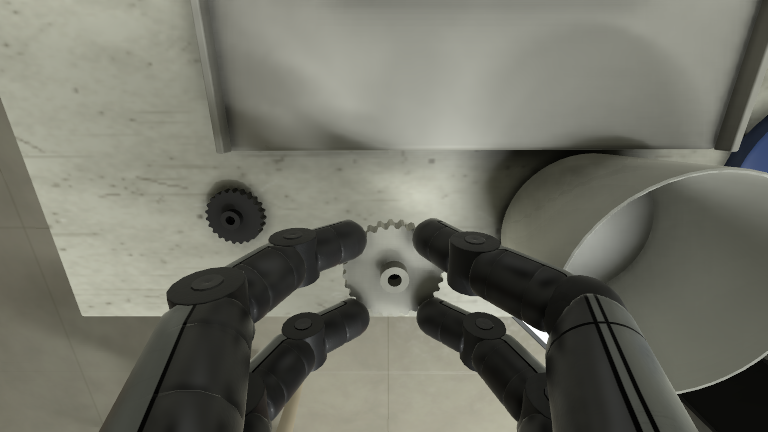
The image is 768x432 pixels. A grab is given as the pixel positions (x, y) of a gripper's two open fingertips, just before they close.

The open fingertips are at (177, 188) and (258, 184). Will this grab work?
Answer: No

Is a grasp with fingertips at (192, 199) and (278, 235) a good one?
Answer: Yes

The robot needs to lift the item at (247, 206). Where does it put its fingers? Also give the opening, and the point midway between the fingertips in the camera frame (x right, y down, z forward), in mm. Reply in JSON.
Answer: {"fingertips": [[205, 178], [267, 249]], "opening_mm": 58, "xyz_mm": [-94, 0, 202]}

